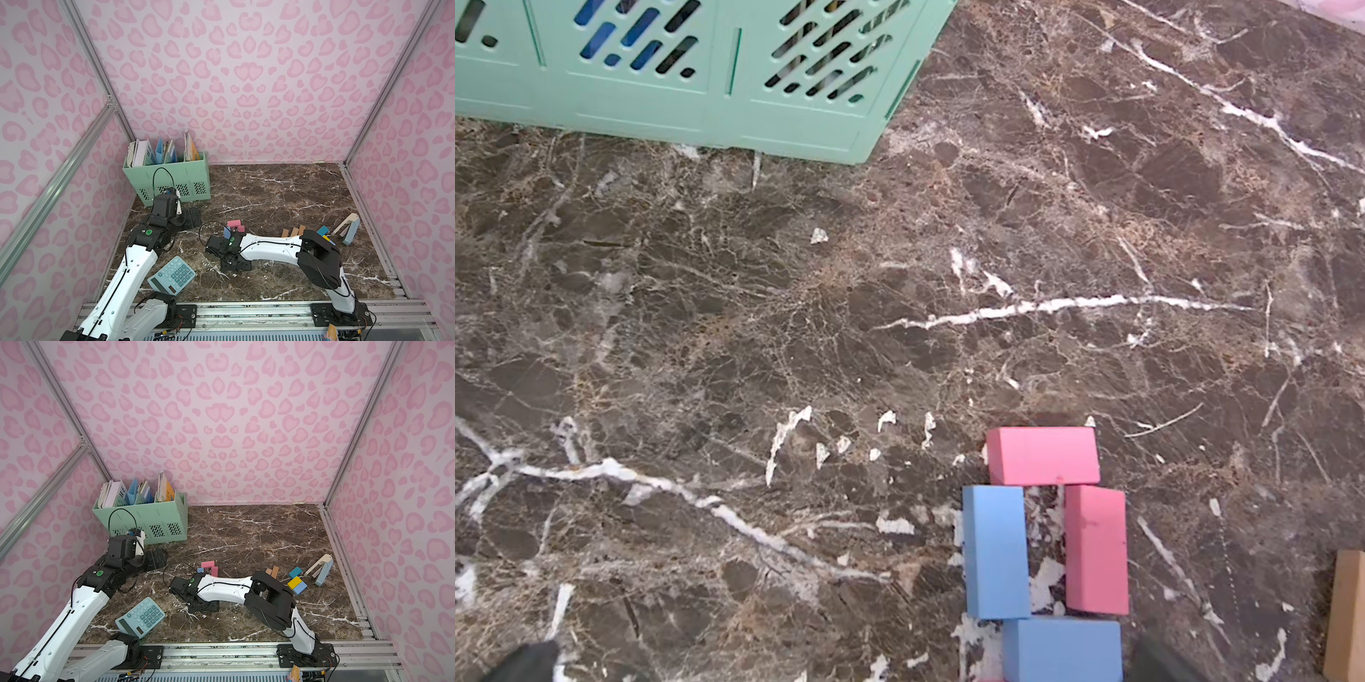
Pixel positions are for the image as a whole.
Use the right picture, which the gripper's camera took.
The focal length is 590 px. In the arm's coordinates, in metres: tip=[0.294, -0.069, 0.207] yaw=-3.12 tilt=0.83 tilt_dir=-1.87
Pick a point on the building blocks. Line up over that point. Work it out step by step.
Building blocks: pixel (1059, 649)
Spot straight below the gripper: (705, 589)
Gap right in the image ≈ 0.171 m
Gap up in the image ≈ -0.029 m
Image right, in the arm's axes = (cos(yaw), sin(yaw)) = (cos(-3.12), sin(-3.12)) = (-1.000, -0.022)
Image up, in the arm's axes = (-sin(yaw), cos(yaw)) = (0.022, -1.000)
Move = gap right × image right + gap up × image up = 0.171 × (-1.000, -0.022) + (-0.029) × (0.022, -1.000) = (-0.172, 0.025) m
New position = tip + move = (0.294, -0.069) + (-0.172, 0.025) = (0.122, -0.044) m
Length of the move = √((-0.172)² + 0.025²) = 0.174 m
Lined up before moving (within 0.02 m)? 0.174 ≥ 0.02, so no
